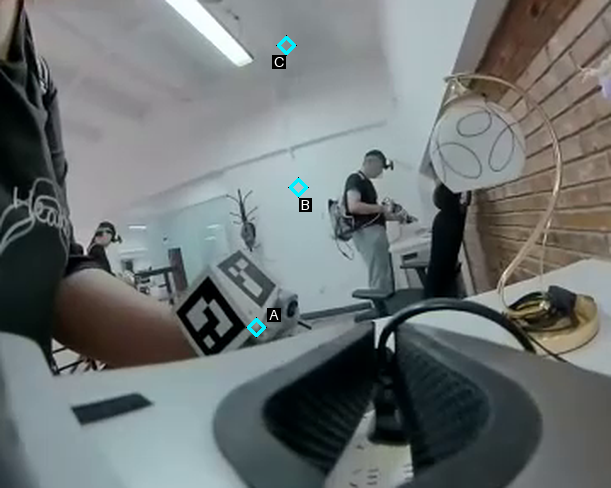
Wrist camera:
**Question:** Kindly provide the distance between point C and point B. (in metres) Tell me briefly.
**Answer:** roughly 1.76 metres

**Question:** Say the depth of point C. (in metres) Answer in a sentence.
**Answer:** Its depth is about 2.56 metres.

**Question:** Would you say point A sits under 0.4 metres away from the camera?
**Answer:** yes

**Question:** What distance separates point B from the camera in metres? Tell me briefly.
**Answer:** Depth: 3.20 metres.

